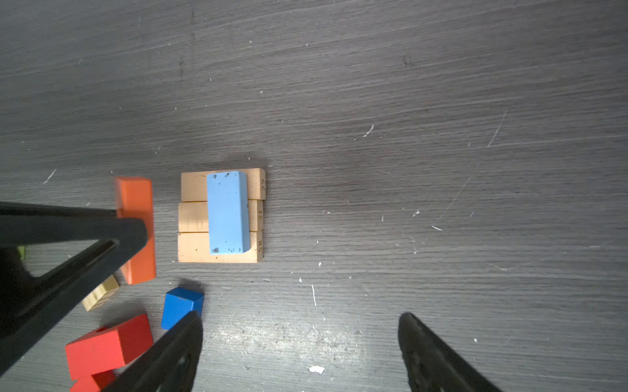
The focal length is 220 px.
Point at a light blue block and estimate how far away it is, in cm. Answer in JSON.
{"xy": [227, 200], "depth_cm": 17.3}
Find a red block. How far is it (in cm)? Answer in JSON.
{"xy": [101, 351], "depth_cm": 19.4}
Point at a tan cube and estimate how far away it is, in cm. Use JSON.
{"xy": [193, 241], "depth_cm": 19.6}
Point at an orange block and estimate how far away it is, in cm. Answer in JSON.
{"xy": [134, 188], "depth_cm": 13.0}
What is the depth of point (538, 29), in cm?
15.7
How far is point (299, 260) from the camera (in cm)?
18.9
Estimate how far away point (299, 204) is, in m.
0.190
